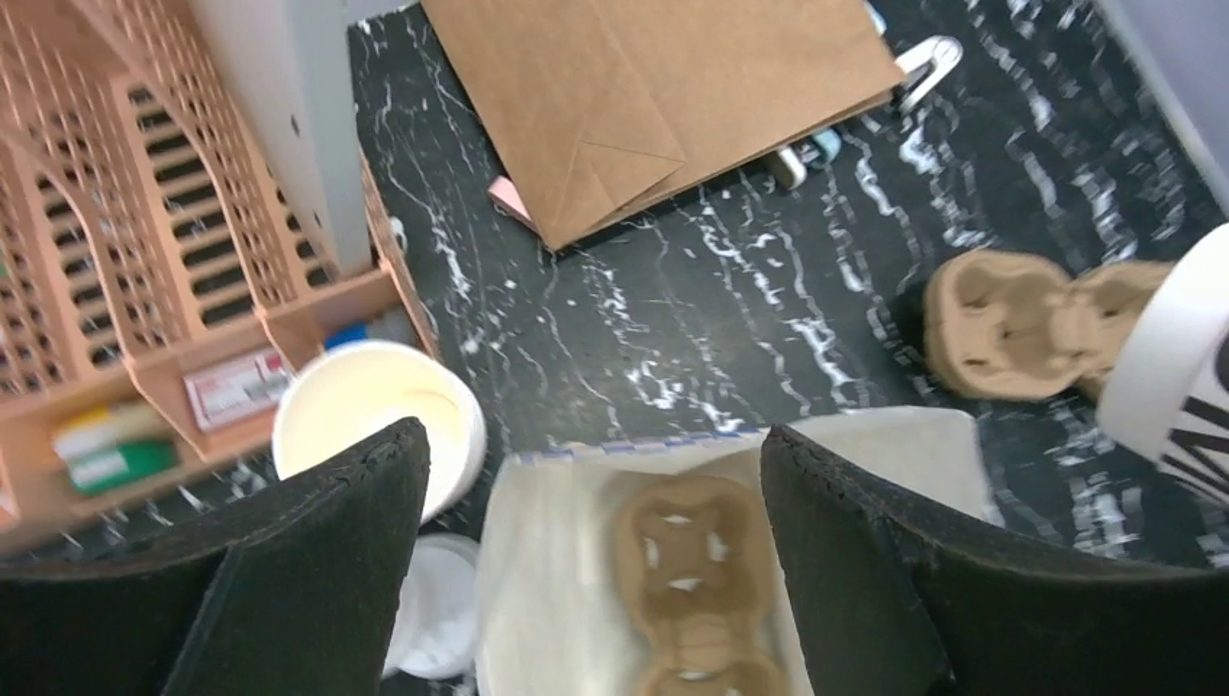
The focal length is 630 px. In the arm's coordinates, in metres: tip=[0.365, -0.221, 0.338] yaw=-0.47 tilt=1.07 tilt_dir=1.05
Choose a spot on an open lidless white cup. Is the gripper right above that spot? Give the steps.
Open lidless white cup: pixel (334, 403)
Going straight down, the gripper lands at: (556, 459)
Error right in the image ≈ -0.107 m
Error up in the image ≈ 0.020 m
Image right, in the arm's axes = (cos(yaw), sin(yaw)) = (cos(-0.47), sin(-0.47)) = (0.892, -0.453)
Image up, in the arm's axes = (-sin(yaw), cos(yaw)) = (0.453, 0.892)
Move = error right × image right + error up × image up = -0.107 × (0.892, -0.453) + 0.020 × (0.453, 0.892) = (-0.086, 0.066) m
New position = tip + move = (0.365, -0.221) + (-0.086, 0.066) = (0.279, -0.155) m
Length of the move = √((-0.086)² + 0.066²) = 0.108 m
Lined up (within 0.02 m)? 0.108 ≥ 0.02, so no
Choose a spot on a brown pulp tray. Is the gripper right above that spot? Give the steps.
Brown pulp tray: pixel (697, 566)
Going straight down, the gripper lands at: (556, 459)
Error right in the image ≈ 0.102 m
Error up in the image ≈ -0.075 m
Image right, in the arm's axes = (cos(yaw), sin(yaw)) = (cos(-0.47), sin(-0.47)) = (0.892, -0.453)
Image up, in the arm's axes = (-sin(yaw), cos(yaw)) = (0.453, 0.892)
Move = error right × image right + error up × image up = 0.102 × (0.892, -0.453) + (-0.075) × (0.453, 0.892) = (0.057, -0.113) m
New position = tip + move = (0.365, -0.221) + (0.057, -0.113) = (0.422, -0.334) m
Length of the move = √(0.057² + (-0.113)²) = 0.127 m
Lined up (within 0.02 m)? 0.127 ≥ 0.02, so no
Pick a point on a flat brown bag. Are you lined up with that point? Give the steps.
Flat brown bag: pixel (652, 87)
Going straight down, the gripper lands at: (556, 459)
Error right in the image ≈ 0.065 m
Error up in the image ≈ 0.280 m
Image right, in the arm's axes = (cos(yaw), sin(yaw)) = (cos(-0.47), sin(-0.47)) = (0.892, -0.453)
Image up, in the arm's axes = (-sin(yaw), cos(yaw)) = (0.453, 0.892)
Move = error right × image right + error up × image up = 0.065 × (0.892, -0.453) + 0.280 × (0.453, 0.892) = (0.185, 0.220) m
New position = tip + move = (0.365, -0.221) + (0.185, 0.220) = (0.550, -0.001) m
Length of the move = √(0.185² + 0.220²) = 0.287 m
Lined up (within 0.02 m)? 0.287 ≥ 0.02, so no
